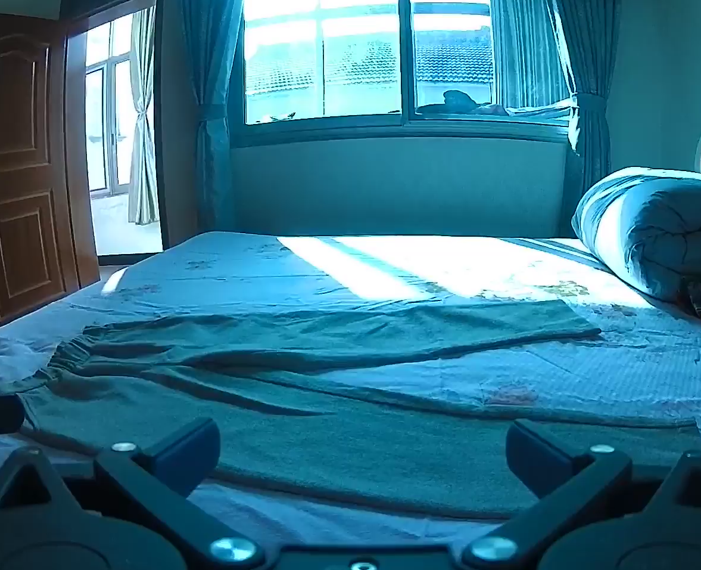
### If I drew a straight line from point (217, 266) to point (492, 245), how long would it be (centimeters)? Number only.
81.6

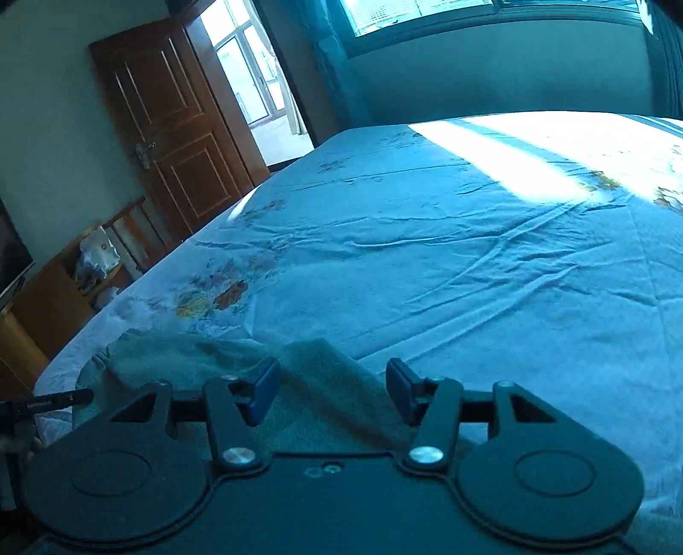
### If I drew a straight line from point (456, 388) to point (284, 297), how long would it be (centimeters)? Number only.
30.3

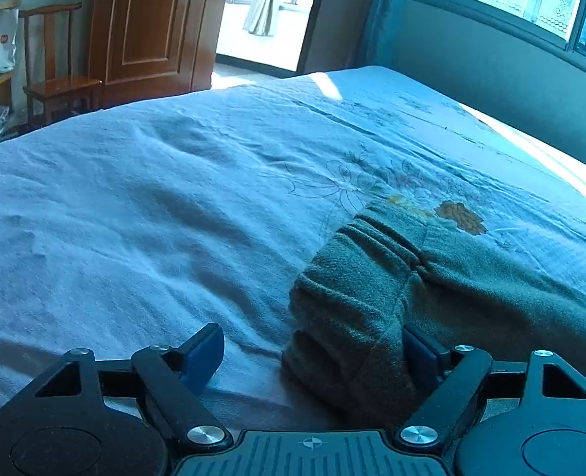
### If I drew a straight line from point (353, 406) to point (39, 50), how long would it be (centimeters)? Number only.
175.9

